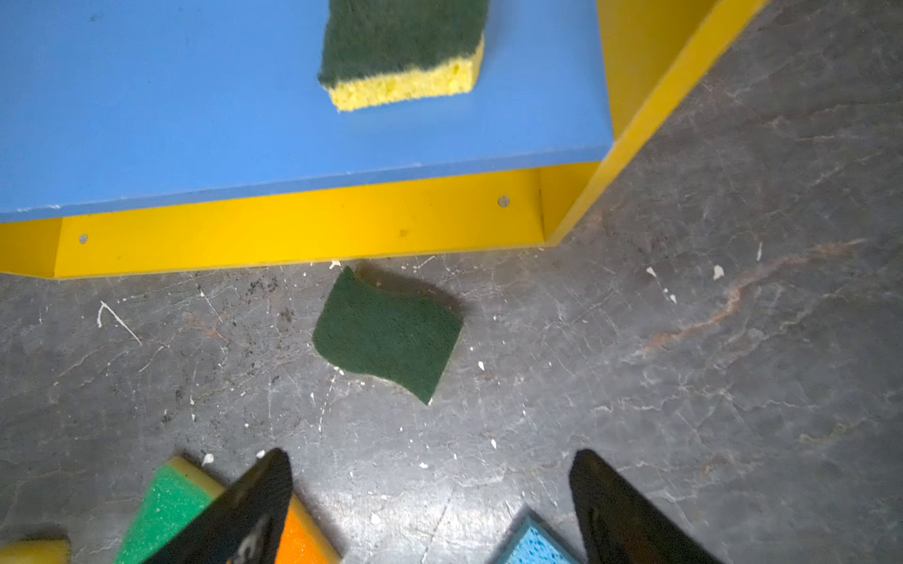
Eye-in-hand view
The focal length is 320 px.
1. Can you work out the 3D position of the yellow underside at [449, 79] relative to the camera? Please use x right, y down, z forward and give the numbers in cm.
0.8, -8.1, 13.4
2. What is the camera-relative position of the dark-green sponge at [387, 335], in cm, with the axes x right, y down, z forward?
-3.5, 4.0, 25.0
